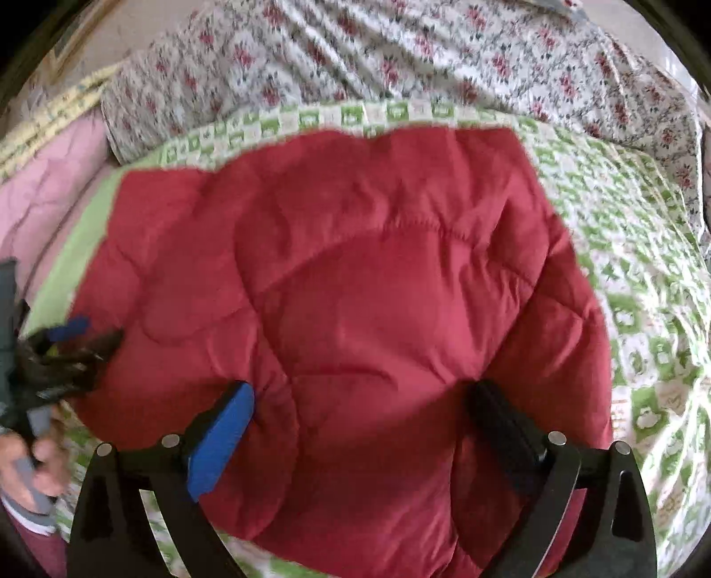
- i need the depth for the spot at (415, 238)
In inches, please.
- about 4.9 inches
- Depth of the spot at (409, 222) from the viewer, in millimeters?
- about 128 millimeters
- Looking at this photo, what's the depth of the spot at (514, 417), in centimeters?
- about 7.5 centimeters
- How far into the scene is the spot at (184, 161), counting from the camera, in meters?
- about 0.472 meters
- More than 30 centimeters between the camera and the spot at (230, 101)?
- yes
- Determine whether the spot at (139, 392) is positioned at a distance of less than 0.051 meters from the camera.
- no
